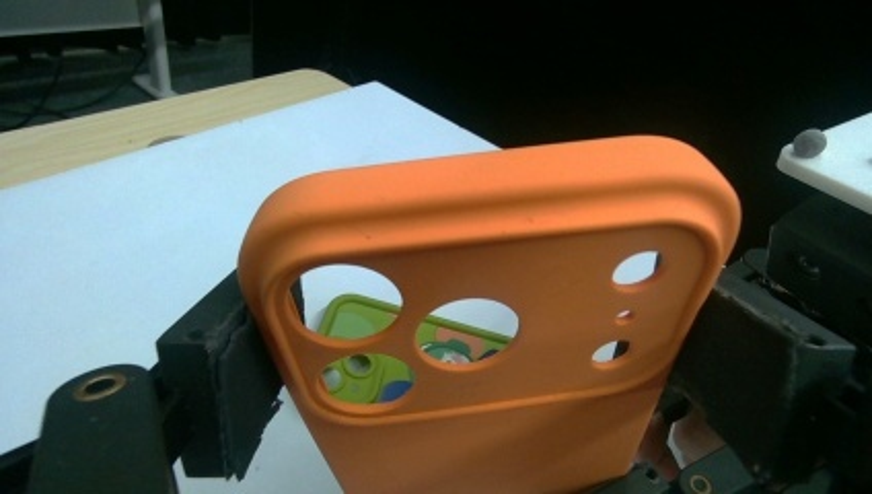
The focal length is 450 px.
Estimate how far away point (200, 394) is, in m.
0.065
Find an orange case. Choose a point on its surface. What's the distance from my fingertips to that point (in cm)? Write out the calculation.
Where the fingertips would meet: pixel (474, 276), depth ≈ 11.4 cm
Orange case: pixel (494, 235), depth ≈ 6.1 cm
Ahead = object depth − fingertip depth = 6.1 − 11.4 = -5.3 cm
Right of the fingertips ≈ -0.2 cm
Down from the fingertips ≈ -0.9 cm
Total distance = √(ahead² + right² + down²) = √((-5.3)² + (-0.2)² + (-0.9)²) = 5.4 cm
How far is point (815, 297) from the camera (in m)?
0.133
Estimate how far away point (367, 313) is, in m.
0.264
